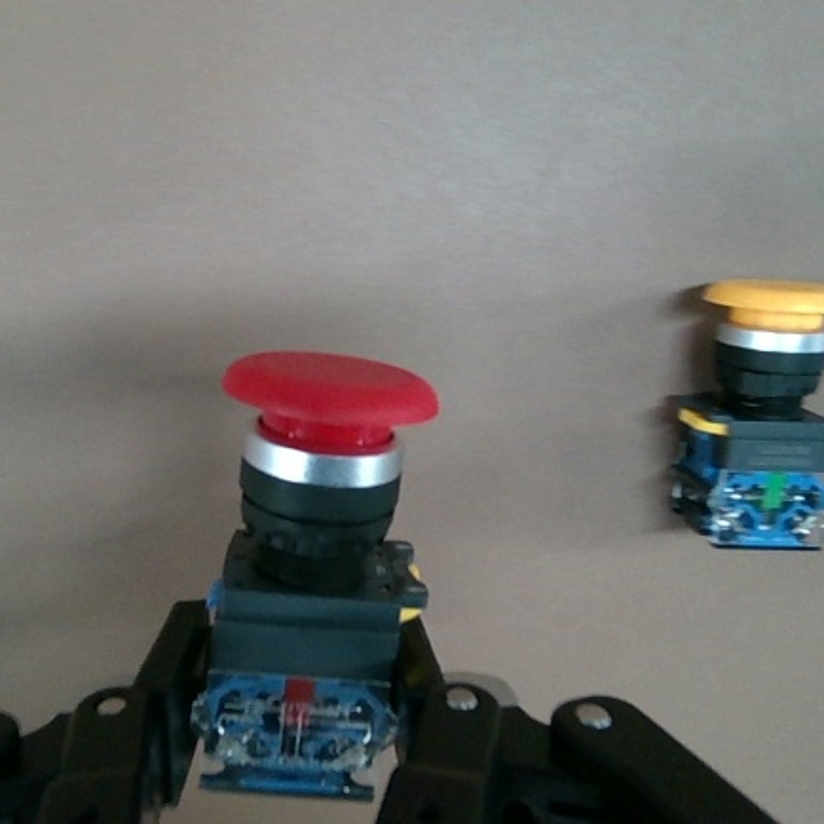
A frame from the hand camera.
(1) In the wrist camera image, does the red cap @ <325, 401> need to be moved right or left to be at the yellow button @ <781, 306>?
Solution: right
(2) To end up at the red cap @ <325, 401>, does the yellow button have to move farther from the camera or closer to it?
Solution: closer
